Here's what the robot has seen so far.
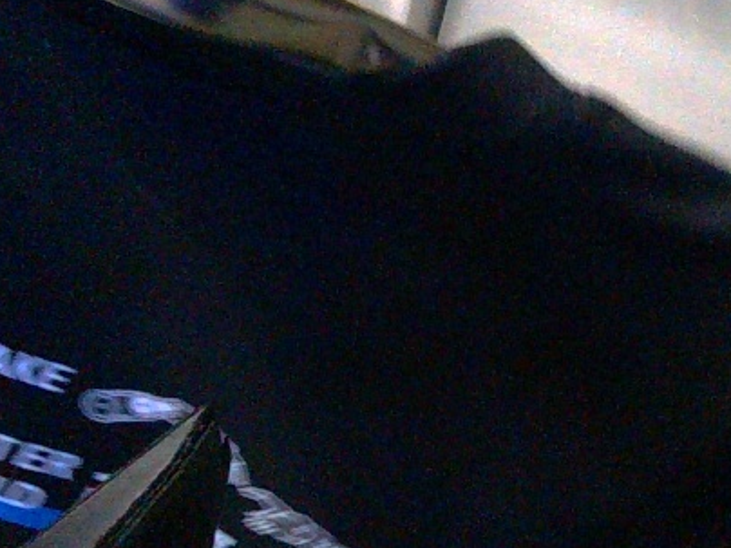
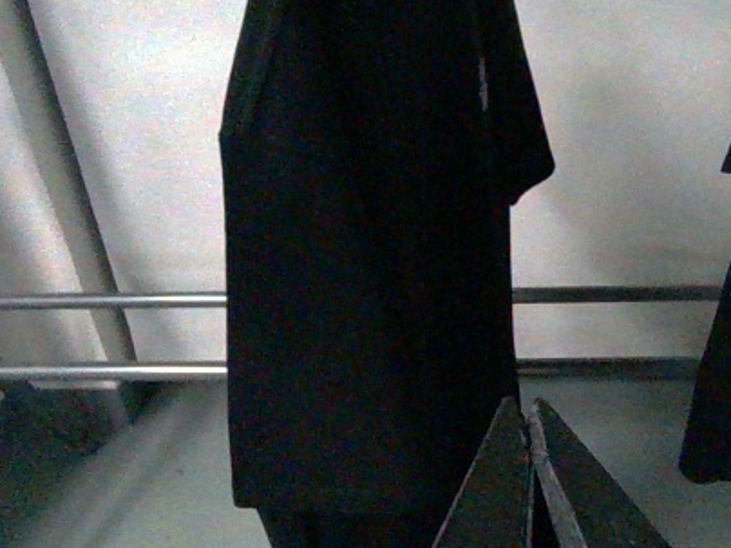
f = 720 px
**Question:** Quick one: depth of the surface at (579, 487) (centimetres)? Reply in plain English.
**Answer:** About 7.7 centimetres.

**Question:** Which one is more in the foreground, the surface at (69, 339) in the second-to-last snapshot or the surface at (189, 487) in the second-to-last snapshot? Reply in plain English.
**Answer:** The surface at (189, 487) in the second-to-last snapshot is in front.

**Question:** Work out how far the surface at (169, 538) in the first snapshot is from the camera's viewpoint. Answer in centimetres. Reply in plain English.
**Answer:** 8.8 centimetres or so.

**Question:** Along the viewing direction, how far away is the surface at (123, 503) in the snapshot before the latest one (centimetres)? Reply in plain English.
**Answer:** The camera is 8.2 centimetres from the surface at (123, 503) in the snapshot before the latest one.

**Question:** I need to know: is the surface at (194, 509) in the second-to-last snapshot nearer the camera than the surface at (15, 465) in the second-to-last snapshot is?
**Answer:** Yep

